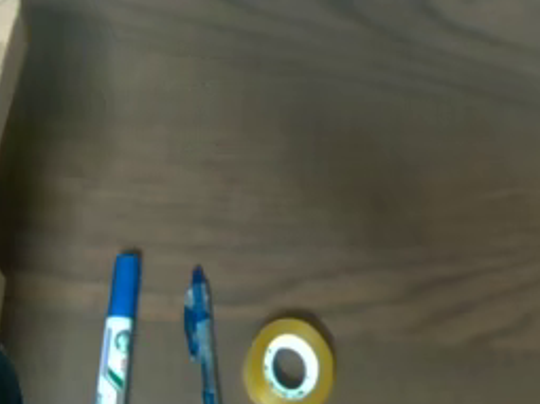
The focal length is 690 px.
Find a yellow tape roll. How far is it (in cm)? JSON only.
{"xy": [284, 398], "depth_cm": 40.9}
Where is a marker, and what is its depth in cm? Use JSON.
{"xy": [115, 352], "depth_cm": 39.9}
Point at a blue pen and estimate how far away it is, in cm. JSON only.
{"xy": [195, 299], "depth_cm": 43.2}
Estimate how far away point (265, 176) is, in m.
0.481
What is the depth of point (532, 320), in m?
0.488
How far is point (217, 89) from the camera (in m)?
0.500
